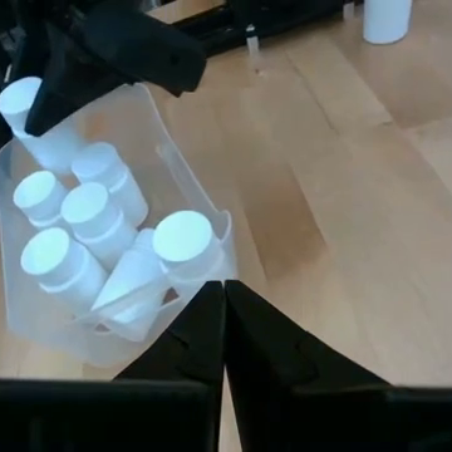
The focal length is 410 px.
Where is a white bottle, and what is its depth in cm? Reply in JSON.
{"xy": [98, 165], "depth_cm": 29.9}
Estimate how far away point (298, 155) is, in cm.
34.6
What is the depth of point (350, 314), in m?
0.255
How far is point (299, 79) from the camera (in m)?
0.403
